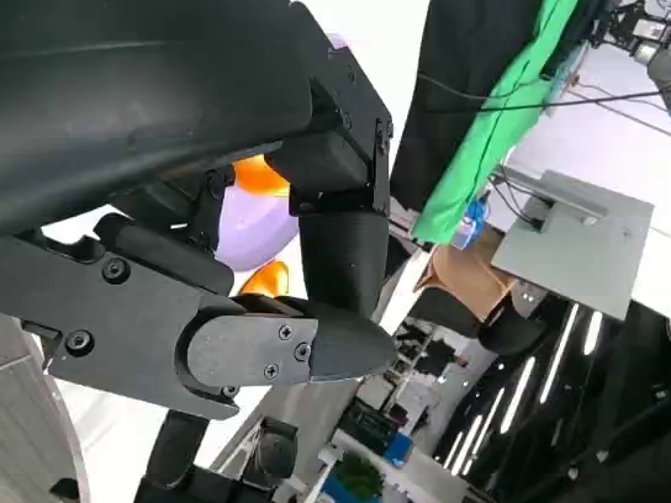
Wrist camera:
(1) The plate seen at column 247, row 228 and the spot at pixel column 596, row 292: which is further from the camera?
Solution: The farther one is the spot at pixel column 596, row 292.
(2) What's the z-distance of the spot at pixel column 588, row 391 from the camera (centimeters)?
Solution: I'd say 444 centimeters.
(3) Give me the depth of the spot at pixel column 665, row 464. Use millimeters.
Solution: The spot at pixel column 665, row 464 sits about 3105 millimeters away.
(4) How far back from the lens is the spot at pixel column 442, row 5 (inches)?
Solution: 29 inches.
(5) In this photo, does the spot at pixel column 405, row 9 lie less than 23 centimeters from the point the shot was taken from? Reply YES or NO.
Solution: NO
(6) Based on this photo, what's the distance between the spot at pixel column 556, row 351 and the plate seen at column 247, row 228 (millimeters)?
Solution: They're about 5300 millimeters apart.
